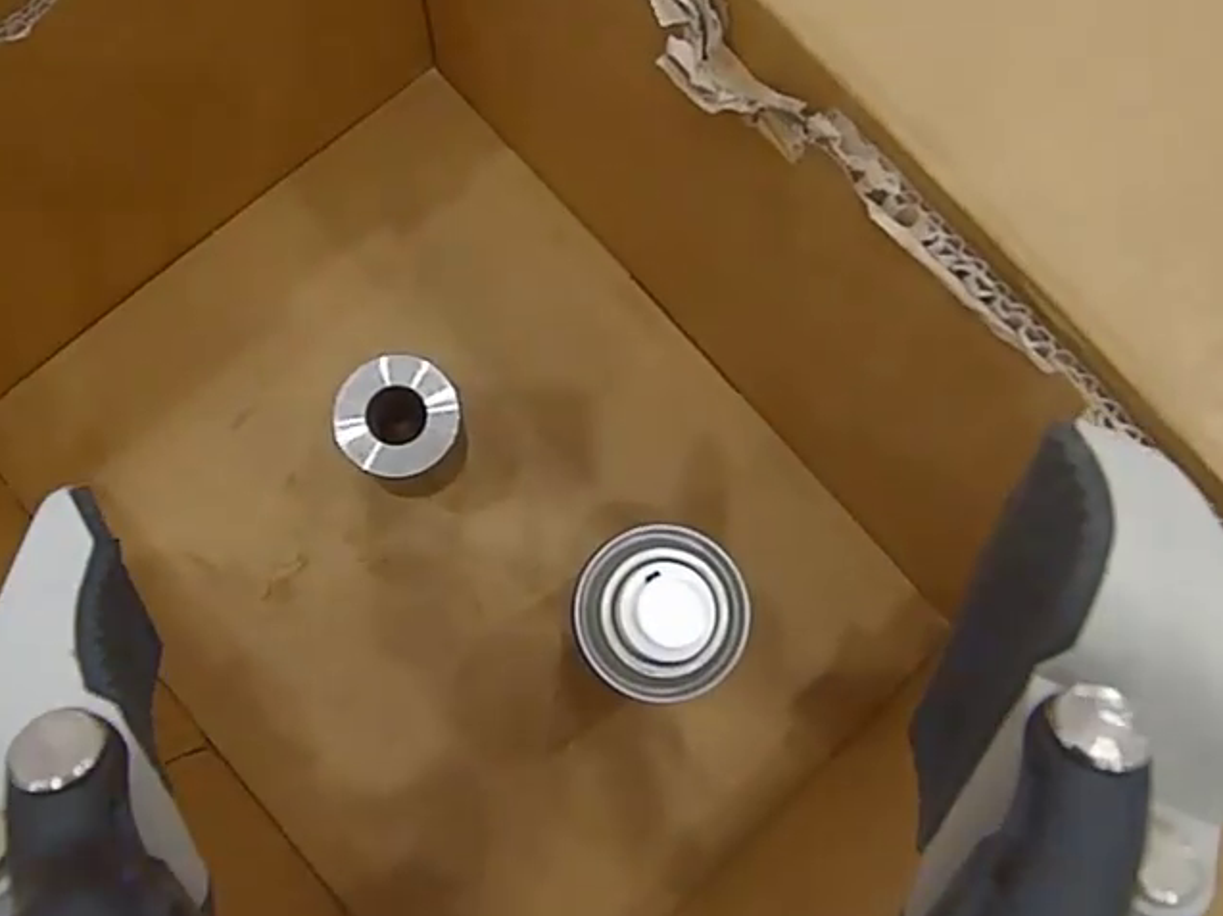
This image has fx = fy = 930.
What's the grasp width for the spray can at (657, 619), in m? Around 0.044 m, I'd say.
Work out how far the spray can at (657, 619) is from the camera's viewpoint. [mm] The spray can at (657, 619) sits about 221 mm away.
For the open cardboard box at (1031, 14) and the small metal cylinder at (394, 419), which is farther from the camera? the small metal cylinder
